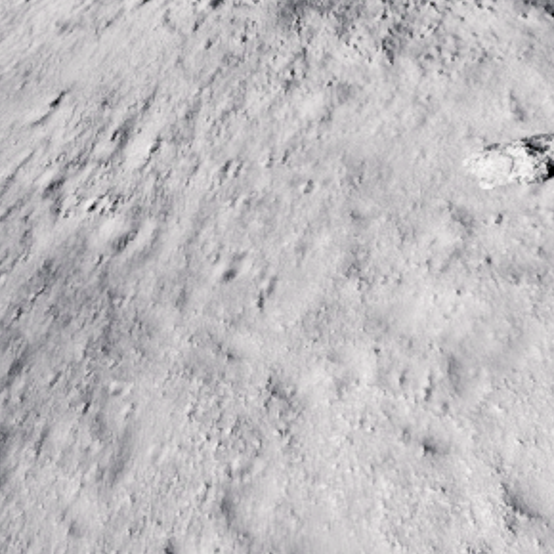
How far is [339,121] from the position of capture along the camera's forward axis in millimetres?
16223

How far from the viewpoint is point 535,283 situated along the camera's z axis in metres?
10.6

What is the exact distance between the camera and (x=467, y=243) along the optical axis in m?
11.8

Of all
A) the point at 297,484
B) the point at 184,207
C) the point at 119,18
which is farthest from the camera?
the point at 119,18

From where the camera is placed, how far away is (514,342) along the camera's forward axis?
9.83 m

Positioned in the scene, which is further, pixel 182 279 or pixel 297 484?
pixel 182 279

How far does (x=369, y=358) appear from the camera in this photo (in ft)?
34.7

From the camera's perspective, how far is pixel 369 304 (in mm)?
11546

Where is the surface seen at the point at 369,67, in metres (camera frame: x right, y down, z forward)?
(2.43, -5.75, 17.51)

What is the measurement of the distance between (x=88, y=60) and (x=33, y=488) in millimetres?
19022

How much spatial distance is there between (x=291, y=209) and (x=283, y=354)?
4.26m

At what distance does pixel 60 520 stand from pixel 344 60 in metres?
14.4

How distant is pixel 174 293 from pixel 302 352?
381 centimetres

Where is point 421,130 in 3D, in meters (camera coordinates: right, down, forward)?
(3.23, -3.37, 14.83)

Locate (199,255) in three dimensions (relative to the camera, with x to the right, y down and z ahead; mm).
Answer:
(-1882, -507, 14283)

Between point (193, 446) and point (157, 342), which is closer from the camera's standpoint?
point (193, 446)

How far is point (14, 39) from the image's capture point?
2856cm

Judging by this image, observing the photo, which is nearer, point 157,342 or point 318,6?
point 157,342

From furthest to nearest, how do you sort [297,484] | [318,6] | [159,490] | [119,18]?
[119,18], [318,6], [159,490], [297,484]

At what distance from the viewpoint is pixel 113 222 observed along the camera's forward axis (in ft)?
53.4

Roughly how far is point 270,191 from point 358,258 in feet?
11.7

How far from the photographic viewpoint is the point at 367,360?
10.6 metres

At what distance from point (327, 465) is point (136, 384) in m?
4.47
